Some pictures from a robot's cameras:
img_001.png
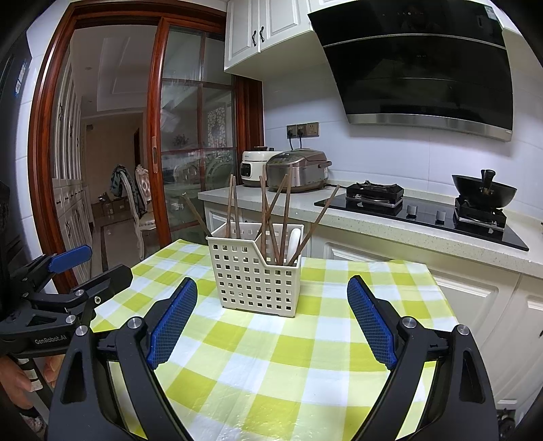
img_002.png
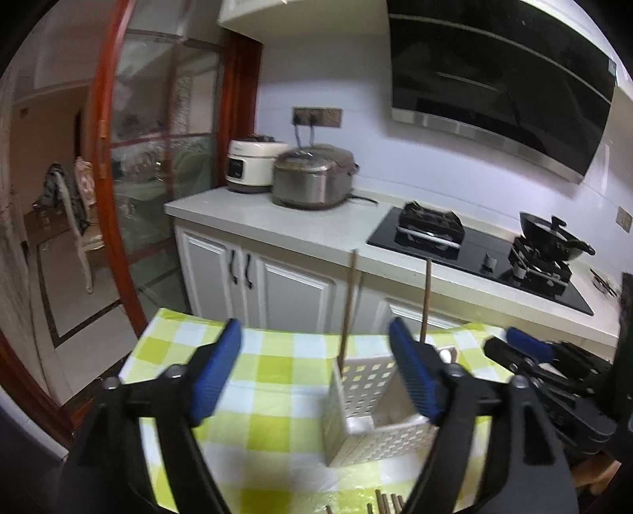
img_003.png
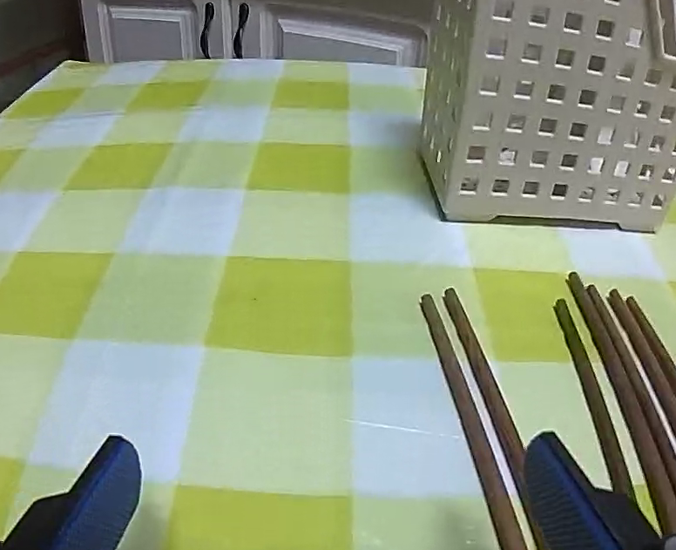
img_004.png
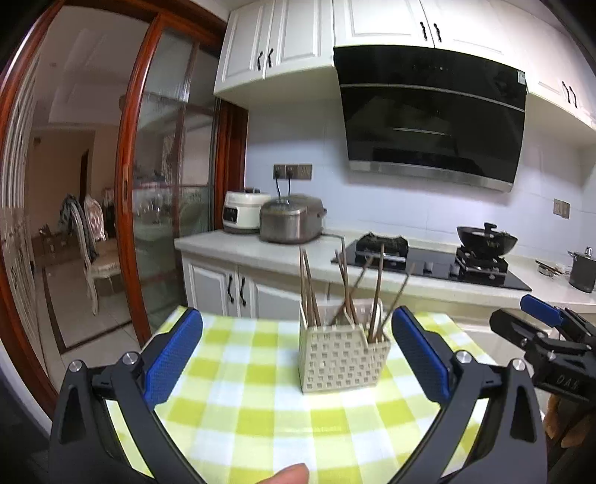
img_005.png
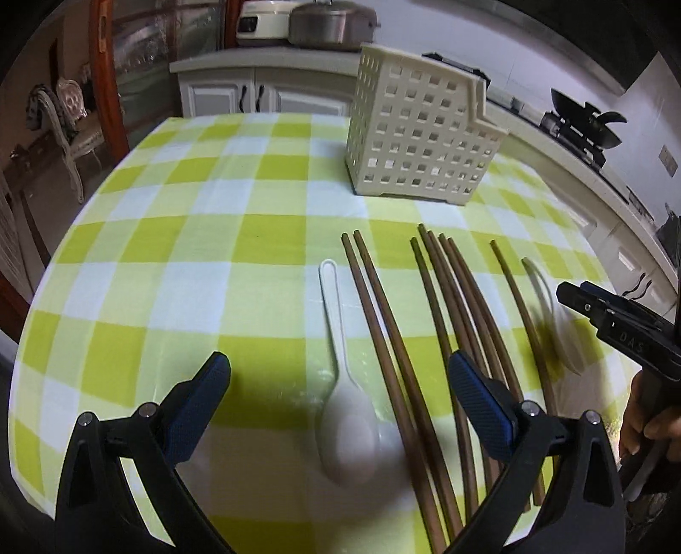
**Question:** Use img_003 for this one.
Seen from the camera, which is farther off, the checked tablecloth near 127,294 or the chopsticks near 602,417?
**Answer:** The checked tablecloth.

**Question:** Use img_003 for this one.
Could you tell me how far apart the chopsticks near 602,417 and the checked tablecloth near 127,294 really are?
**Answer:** 202 mm.

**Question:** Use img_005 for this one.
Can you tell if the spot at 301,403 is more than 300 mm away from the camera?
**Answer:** No.

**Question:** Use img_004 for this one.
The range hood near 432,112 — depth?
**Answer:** 751 mm.

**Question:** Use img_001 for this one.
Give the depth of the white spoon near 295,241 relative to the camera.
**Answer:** 357 mm.

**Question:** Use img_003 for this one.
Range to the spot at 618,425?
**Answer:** 182 mm.

